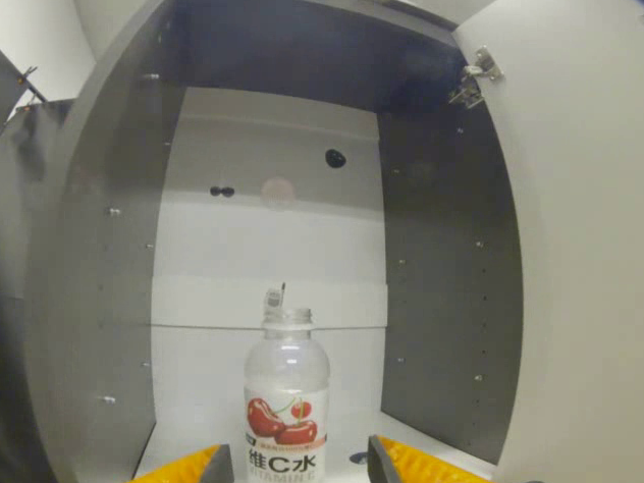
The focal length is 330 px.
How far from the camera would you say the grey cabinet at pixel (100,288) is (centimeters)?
around 19.5 centimeters
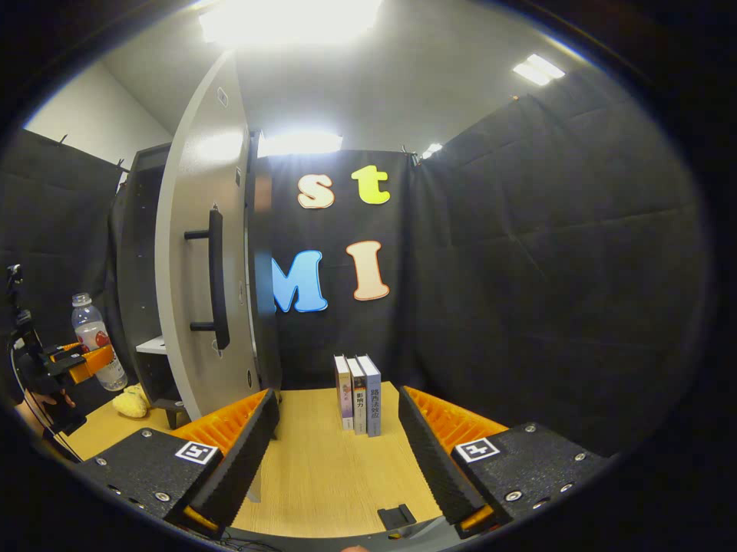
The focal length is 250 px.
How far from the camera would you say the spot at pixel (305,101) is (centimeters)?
around 178.0 centimeters
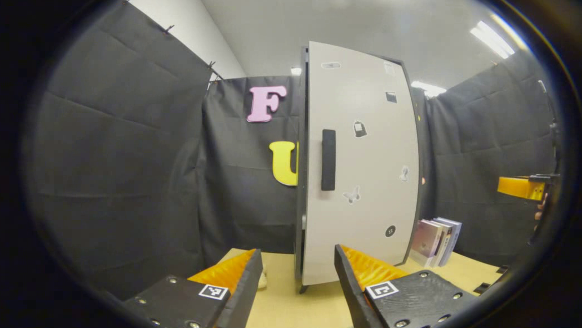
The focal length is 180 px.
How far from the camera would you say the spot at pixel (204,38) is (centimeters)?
around 141.2 centimeters
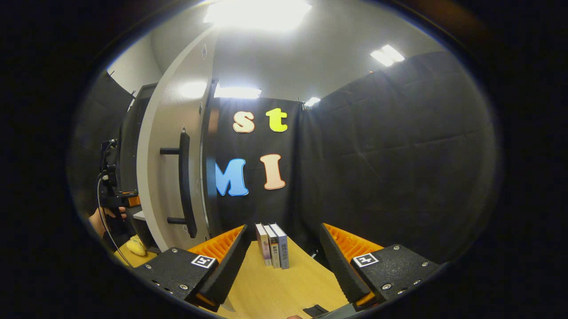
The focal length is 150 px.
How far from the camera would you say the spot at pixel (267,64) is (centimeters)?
around 176.5 centimeters
